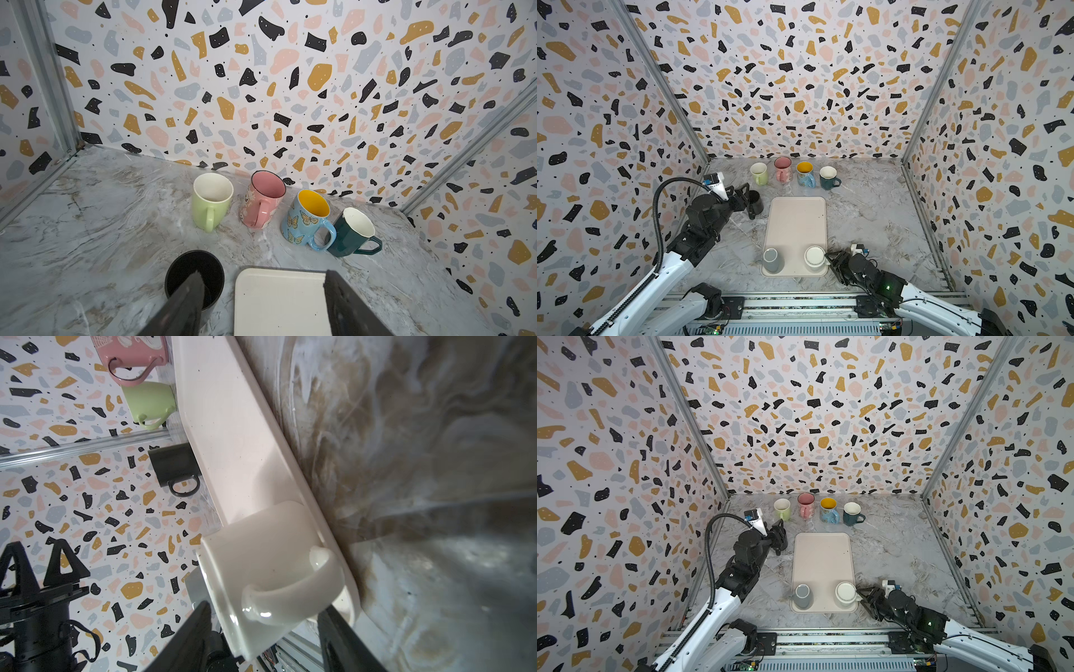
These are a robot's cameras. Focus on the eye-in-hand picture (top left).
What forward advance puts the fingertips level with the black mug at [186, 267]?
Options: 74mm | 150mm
150mm
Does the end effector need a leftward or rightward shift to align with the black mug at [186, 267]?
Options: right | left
left
